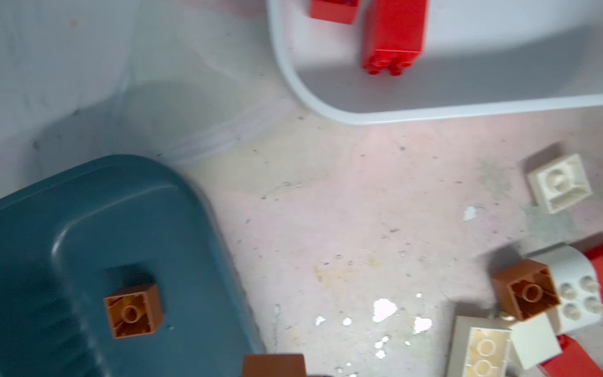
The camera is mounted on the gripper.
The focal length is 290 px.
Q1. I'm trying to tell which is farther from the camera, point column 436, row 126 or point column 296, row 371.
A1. Point column 436, row 126.

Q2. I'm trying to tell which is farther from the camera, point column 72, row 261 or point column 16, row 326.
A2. Point column 72, row 261.

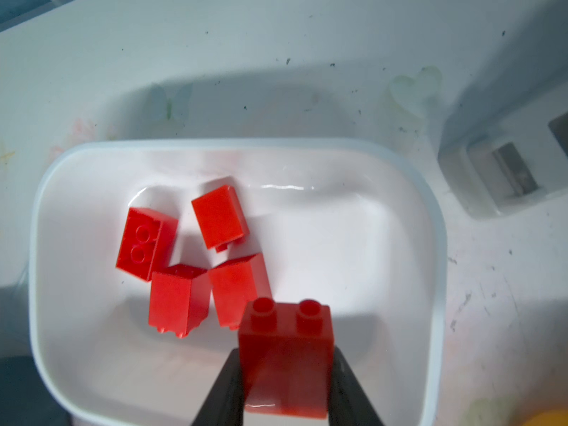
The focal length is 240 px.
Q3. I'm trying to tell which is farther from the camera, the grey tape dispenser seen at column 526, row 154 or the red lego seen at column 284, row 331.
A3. The grey tape dispenser.

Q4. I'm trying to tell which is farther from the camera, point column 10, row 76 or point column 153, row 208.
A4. Point column 10, row 76.

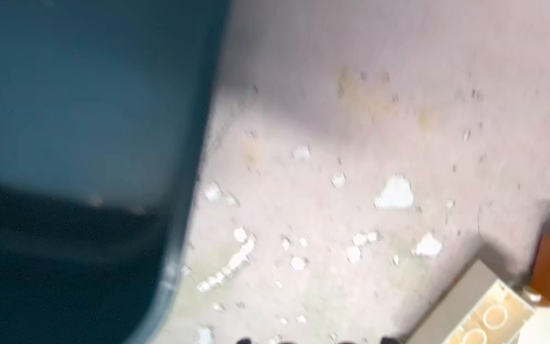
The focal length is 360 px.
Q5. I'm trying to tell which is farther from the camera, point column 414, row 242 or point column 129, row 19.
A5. Point column 414, row 242.

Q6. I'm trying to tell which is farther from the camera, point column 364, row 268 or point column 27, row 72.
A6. Point column 364, row 268.

